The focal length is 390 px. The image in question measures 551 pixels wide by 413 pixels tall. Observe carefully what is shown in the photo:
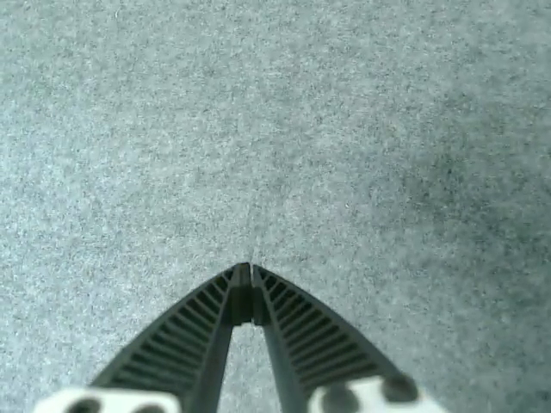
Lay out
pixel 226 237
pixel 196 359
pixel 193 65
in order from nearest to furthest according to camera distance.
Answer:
1. pixel 196 359
2. pixel 226 237
3. pixel 193 65

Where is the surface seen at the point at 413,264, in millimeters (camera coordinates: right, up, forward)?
(105, -43, 292)

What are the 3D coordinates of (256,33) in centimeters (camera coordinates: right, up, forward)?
(-1.6, 15.9, 35.6)

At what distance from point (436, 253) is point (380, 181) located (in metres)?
0.069

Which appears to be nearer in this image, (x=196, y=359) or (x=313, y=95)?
(x=196, y=359)

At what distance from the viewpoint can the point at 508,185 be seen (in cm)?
28.8

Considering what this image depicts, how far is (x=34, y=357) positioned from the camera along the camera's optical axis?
1.132 ft

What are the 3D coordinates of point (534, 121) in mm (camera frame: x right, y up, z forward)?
(196, 64, 292)

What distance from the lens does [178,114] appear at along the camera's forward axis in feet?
1.175

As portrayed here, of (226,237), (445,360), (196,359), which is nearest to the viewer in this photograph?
(196,359)

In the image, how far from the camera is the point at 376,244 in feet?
0.985

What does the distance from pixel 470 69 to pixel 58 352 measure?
419 mm

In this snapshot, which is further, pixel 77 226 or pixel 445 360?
pixel 77 226

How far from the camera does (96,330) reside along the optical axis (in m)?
0.337

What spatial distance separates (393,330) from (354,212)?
0.093 meters

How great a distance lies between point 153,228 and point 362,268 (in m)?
0.181

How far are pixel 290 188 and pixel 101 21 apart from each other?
0.266m

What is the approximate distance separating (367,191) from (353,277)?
6.9cm

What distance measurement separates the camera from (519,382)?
0.265 meters

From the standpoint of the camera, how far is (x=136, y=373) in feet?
0.274

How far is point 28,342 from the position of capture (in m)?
0.349

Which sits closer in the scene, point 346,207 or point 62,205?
point 346,207

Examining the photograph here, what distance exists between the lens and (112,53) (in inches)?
15.19
